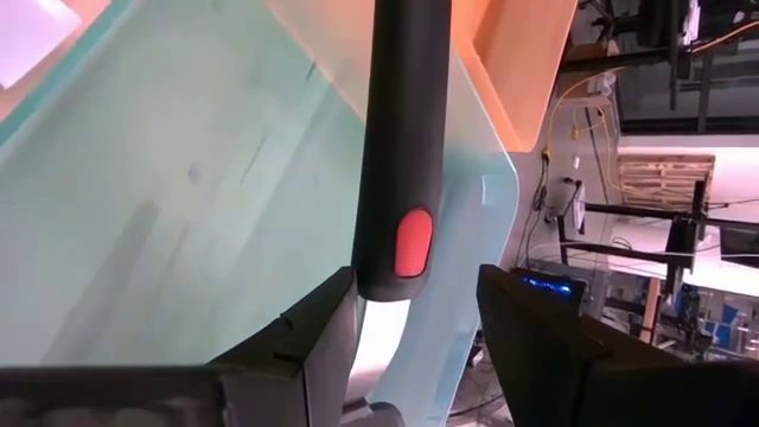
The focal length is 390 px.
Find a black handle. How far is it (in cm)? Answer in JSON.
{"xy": [401, 165], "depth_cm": 9.8}
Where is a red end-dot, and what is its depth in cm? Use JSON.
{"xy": [415, 227], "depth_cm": 10.2}
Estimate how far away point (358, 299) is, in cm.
10.7
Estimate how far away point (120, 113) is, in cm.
12.3
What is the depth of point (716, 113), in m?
3.831
